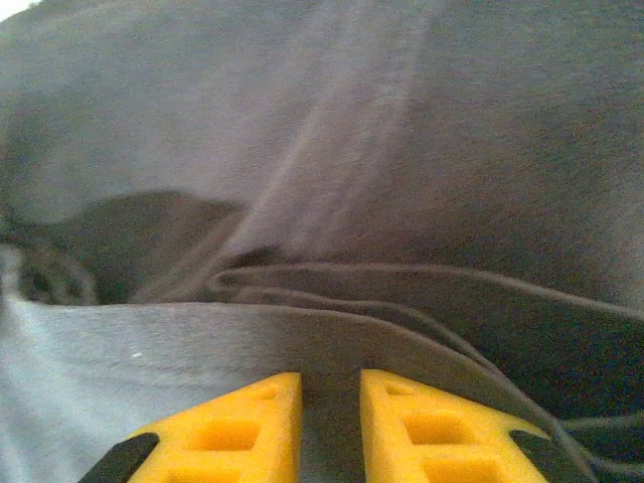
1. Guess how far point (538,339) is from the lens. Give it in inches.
roughly 3.5 in
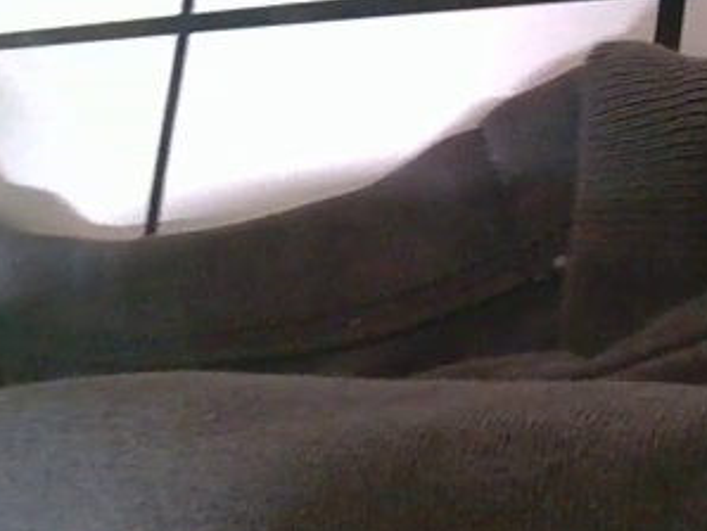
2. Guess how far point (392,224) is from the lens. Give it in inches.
roughly 5.7 in
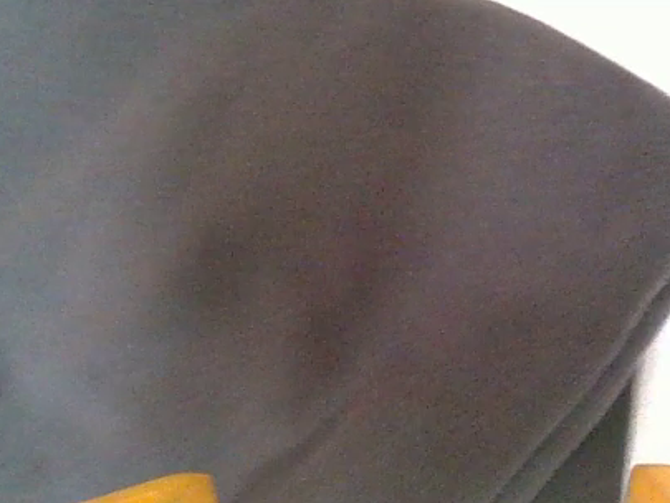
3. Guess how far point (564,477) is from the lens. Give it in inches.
roughly 4.6 in
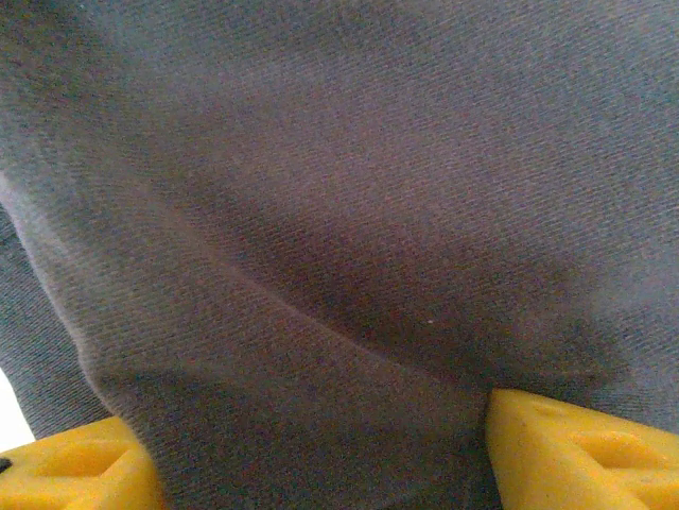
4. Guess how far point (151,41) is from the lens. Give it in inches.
roughly 3.4 in
